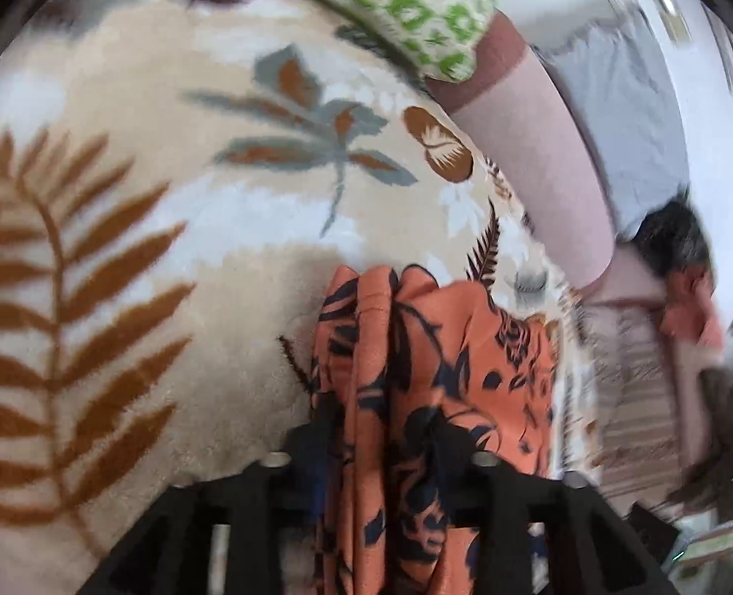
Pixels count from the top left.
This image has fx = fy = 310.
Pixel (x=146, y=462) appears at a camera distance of 0.065 meters.
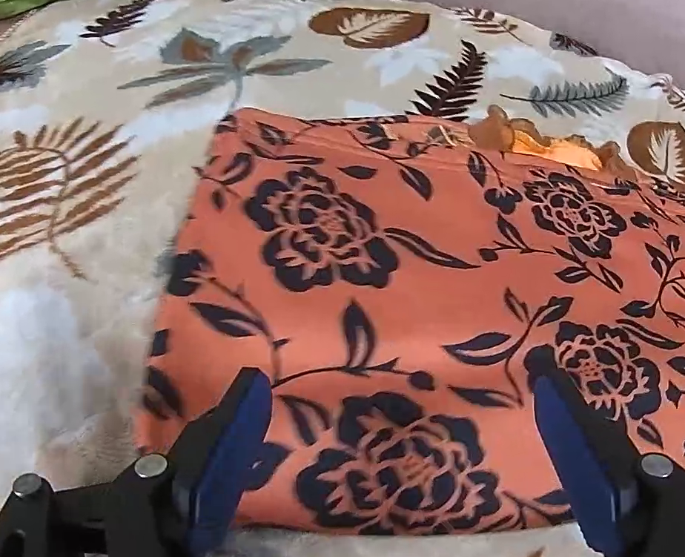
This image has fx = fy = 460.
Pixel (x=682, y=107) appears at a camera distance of 0.469 meters.
